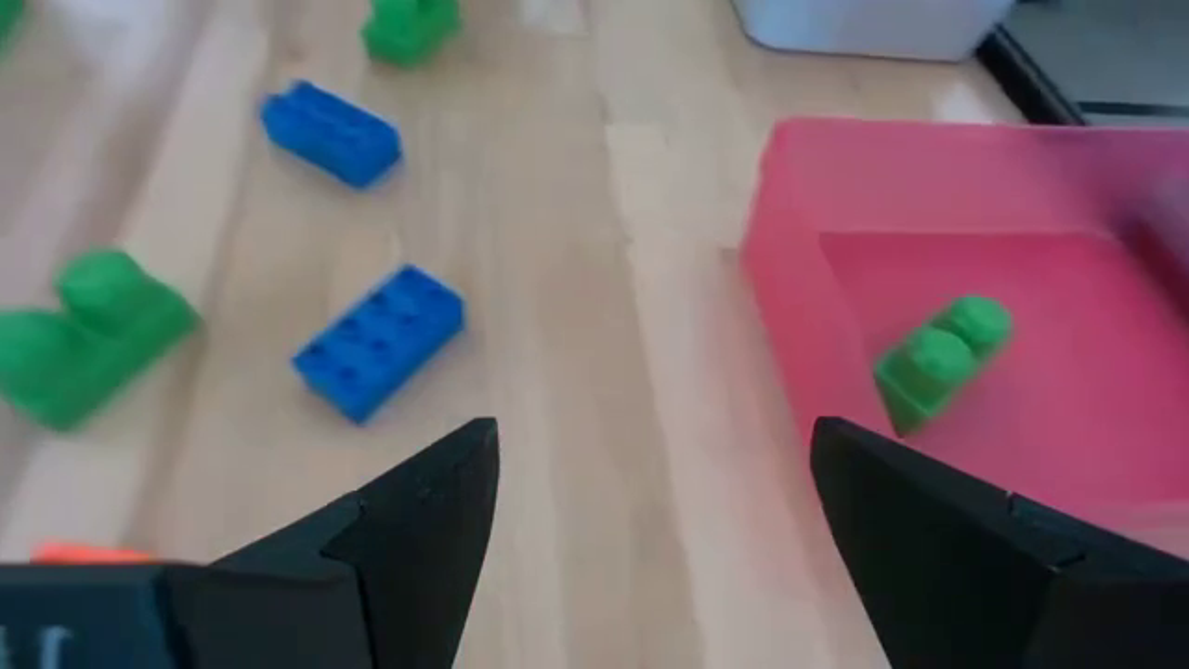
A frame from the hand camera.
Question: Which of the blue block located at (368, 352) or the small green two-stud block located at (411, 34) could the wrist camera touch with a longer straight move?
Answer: the small green two-stud block

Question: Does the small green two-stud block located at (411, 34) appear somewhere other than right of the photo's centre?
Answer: yes

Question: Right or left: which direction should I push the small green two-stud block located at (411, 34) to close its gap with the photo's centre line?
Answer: right

